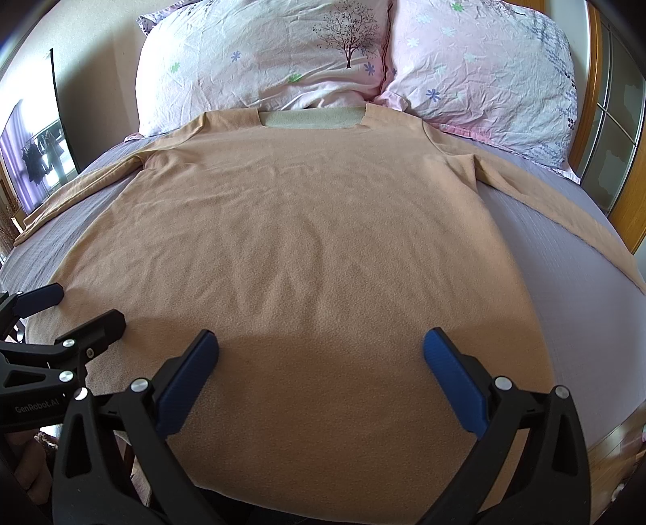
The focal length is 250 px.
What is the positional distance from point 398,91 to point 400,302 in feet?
1.725

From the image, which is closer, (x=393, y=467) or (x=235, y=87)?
(x=393, y=467)

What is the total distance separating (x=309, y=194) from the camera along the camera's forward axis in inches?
9.11

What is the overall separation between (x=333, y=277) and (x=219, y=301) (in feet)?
0.246

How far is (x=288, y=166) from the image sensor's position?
0.275 meters

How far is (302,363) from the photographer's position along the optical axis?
0.398ft

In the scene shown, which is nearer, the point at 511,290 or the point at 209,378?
the point at 209,378

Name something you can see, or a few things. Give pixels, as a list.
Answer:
- grey-sheeted bed (582,307)

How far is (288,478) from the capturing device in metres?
0.077

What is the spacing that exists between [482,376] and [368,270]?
10.7 cm

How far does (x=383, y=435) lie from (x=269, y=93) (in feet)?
1.746

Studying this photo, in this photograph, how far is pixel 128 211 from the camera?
21.7 cm

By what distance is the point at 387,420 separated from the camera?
0.322ft

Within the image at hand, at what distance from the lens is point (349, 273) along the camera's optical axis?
16.4 cm

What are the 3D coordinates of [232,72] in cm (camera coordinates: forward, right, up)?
(34.2, -16.9, 35.8)

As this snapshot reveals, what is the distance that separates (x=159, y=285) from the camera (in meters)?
0.149

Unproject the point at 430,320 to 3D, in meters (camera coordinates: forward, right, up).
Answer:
(0.140, 0.066, -0.035)

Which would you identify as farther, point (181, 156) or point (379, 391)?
point (181, 156)
